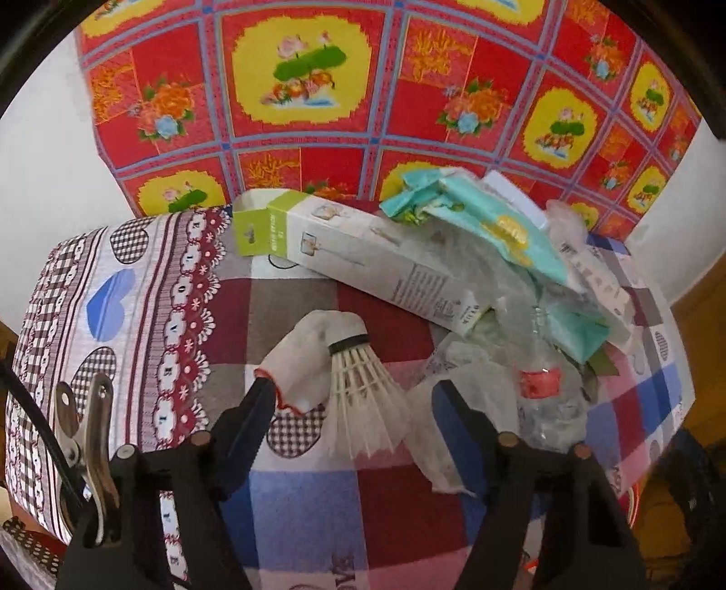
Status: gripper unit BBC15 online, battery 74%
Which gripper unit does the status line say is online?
BBC15
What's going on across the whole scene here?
A wide-angle view looks past dark gripper fingers at a surface covered in a patchwork-style cloth with checks, hearts and lace-like trim. A shuttlecock lies near the middle beside a white cloth item, with a white and green box behind it and a pile of plastic packaging and a clear bottle to the right. A bright red and yellow patterned covering hangs at the back, with pale wall on either side.
How far does the point @ (490, 231) lie from the point of view of this shot, in cm? Round it.
14
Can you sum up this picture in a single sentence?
A black gripper is held over a patterned tablecloth scattered with a shuttlecock, a long box, a plastic bottle and crumpled plastic packaging.
What's the depth to pixel (397, 218), in cm? Round it.
17
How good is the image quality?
Fairly clear but slightly soft, with wide-angle distortion
